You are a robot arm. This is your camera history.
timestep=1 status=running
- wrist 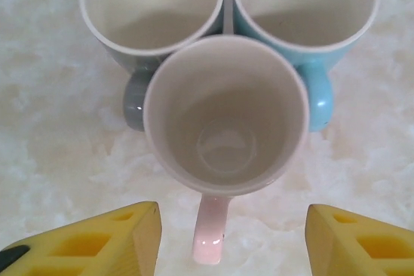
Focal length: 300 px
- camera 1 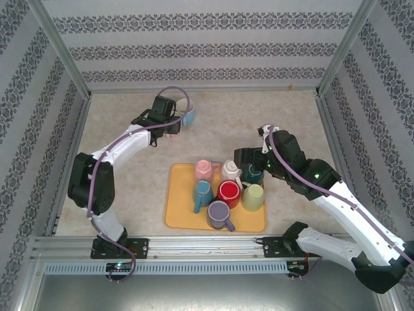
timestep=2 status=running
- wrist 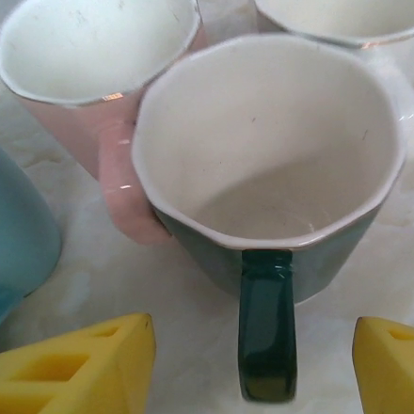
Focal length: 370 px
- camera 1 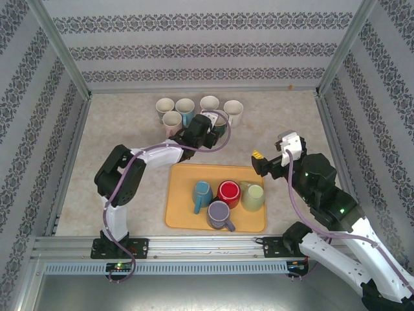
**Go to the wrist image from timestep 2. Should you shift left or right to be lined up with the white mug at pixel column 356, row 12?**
right

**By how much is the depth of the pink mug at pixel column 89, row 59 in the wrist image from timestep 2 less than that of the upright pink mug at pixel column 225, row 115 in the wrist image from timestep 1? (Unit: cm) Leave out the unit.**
7.3

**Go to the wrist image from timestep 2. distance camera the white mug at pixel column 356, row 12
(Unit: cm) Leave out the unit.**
18.5

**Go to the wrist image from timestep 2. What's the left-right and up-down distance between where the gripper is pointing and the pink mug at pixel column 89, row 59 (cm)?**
7.6 left, 5.5 up

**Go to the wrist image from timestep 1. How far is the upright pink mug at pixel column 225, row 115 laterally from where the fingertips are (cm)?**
0.7 left

